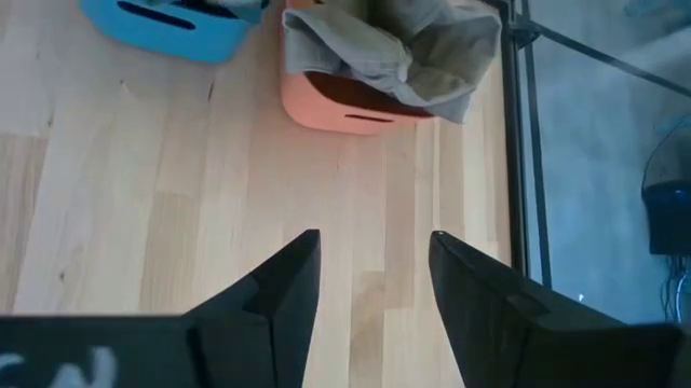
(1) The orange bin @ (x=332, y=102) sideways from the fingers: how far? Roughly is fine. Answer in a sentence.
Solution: The left/right gap between the gripper fingers and the orange bin @ (x=332, y=102) measures 2 cm to the left.
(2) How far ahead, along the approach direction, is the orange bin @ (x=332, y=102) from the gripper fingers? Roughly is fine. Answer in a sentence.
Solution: Ignoring sideways offset, the orange bin @ (x=332, y=102) is ahead of the fingertips along the approach axis by 26 cm.
